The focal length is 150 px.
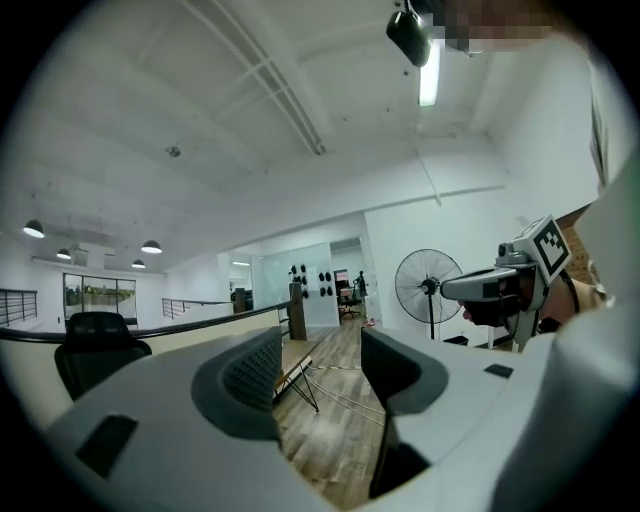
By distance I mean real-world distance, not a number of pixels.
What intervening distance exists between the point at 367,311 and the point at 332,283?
1.431m

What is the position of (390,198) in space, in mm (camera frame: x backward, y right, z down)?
(-1897, 929, -760)

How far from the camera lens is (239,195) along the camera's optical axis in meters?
3.012

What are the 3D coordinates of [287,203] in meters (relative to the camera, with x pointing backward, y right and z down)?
(-2.496, -0.604, -0.872)

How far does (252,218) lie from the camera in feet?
9.045

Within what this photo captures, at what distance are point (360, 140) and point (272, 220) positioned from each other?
206.6 cm

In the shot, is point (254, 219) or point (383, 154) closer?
point (383, 154)

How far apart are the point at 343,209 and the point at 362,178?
569mm

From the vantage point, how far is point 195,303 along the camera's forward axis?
3.611m

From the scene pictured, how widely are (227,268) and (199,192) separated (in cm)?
211.2

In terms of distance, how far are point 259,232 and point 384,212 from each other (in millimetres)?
2138

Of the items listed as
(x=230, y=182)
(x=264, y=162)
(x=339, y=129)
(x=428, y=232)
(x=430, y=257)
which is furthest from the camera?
(x=230, y=182)

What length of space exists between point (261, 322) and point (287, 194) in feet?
6.823

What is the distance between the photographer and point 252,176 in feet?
9.672

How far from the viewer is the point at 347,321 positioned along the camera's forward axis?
4256 millimetres

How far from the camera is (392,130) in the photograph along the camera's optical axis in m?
1.939

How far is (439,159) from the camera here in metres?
1.705

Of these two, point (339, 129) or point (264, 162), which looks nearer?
point (339, 129)

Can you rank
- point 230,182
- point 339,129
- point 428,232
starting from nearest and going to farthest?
point 428,232
point 339,129
point 230,182

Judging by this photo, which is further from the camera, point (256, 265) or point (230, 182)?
point (256, 265)

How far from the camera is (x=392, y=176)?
192.4cm

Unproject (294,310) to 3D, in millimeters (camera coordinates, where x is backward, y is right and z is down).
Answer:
(-2236, -434, 880)

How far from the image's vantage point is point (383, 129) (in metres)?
1.931
